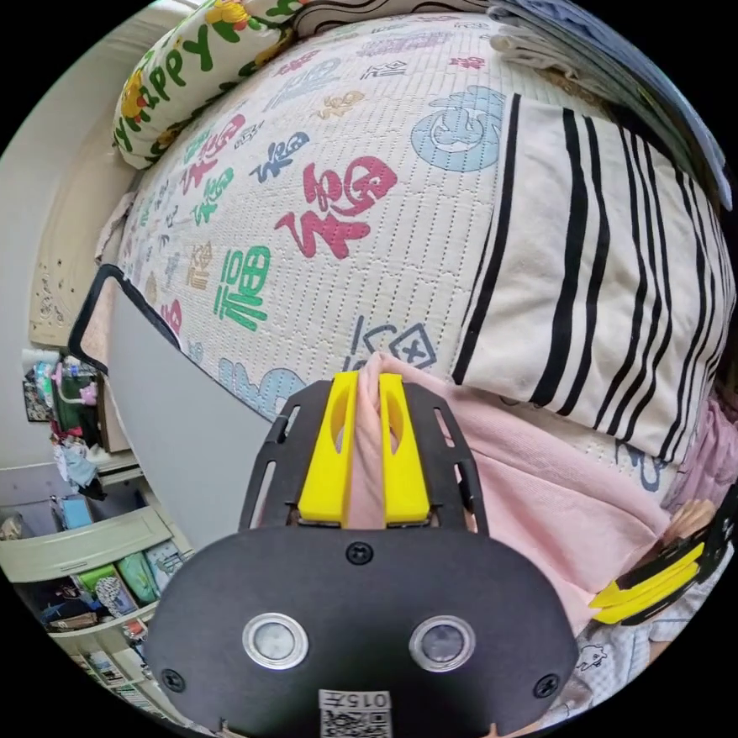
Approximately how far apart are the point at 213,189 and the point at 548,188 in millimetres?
518

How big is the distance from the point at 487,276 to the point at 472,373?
7.2 cm

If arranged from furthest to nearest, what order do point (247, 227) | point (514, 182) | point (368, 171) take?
point (247, 227) → point (368, 171) → point (514, 182)

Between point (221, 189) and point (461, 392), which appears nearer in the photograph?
point (461, 392)

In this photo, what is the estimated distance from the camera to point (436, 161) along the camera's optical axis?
0.169 metres

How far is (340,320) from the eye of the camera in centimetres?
22.0

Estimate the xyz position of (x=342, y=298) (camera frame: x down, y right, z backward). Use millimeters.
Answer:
(-67, -25, -218)

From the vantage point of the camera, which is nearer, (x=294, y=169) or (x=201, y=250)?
(x=294, y=169)

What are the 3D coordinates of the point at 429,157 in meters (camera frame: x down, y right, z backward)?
(-0.207, 0.060, -0.171)

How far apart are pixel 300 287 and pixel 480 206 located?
0.193 m

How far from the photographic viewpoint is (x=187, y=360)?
1.051 ft

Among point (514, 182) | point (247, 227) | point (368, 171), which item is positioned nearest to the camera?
point (514, 182)

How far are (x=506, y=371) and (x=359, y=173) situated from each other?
0.240m

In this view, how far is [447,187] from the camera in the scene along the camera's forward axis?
6.66 inches

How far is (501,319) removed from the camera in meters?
0.149

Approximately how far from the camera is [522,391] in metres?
0.145

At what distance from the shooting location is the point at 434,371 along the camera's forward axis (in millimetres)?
188

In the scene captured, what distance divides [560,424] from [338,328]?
21.4 cm

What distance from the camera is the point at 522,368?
143 millimetres

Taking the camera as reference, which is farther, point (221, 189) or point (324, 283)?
point (221, 189)

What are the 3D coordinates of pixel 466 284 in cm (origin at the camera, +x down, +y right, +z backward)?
(-6.8, 7.9, -17.5)

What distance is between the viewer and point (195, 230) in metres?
0.334

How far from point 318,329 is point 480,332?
0.494 feet
